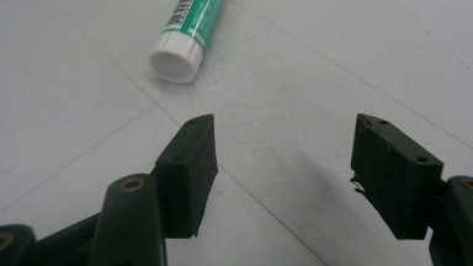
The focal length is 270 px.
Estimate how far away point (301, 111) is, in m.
0.144
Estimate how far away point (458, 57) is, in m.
0.171
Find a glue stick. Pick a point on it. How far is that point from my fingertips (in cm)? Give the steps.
Where the fingertips would meet: pixel (281, 139), depth ≈ 11.2 cm
Glue stick: pixel (192, 27), depth ≈ 14.1 cm
Ahead = object depth - fingertip depth = 14.1 - 11.2 = 2.9 cm
Right of the fingertips ≈ -4.5 cm
Down from the fingertips ≈ -5.7 cm
Straight-line distance = √(ahead² + right² + down²) = √(2.9² + (-4.5)² + (-5.7)²) = 7.8 cm
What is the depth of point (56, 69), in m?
0.155
